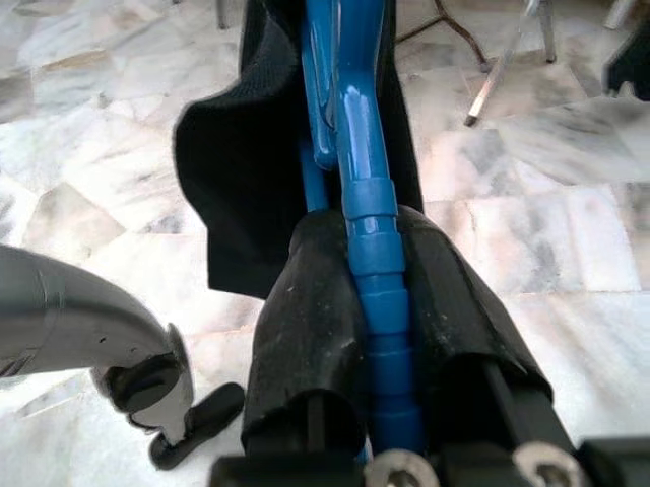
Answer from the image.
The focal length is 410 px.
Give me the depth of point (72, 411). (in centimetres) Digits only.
76.8
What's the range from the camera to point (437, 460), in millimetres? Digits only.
66
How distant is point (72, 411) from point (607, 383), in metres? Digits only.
0.980
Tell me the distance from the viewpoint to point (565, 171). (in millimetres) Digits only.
1028
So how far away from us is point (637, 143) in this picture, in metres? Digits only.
1.064
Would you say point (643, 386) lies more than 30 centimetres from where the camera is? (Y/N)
Y
